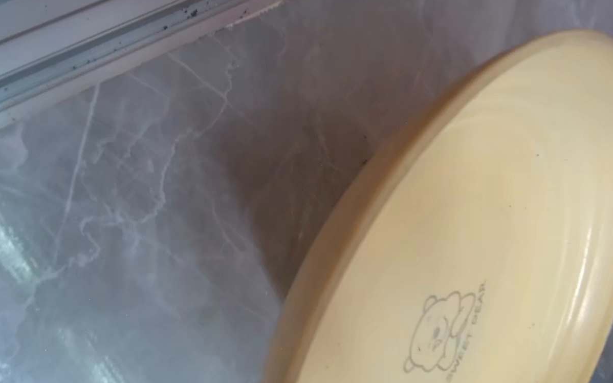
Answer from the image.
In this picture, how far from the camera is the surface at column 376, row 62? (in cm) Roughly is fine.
18 cm
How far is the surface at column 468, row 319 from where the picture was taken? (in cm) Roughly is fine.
15 cm
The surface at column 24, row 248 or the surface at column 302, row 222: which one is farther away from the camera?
The surface at column 302, row 222
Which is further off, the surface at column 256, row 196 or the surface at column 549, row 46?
The surface at column 256, row 196
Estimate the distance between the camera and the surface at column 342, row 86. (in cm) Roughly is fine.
17 cm
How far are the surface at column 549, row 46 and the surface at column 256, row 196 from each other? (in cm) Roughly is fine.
11 cm
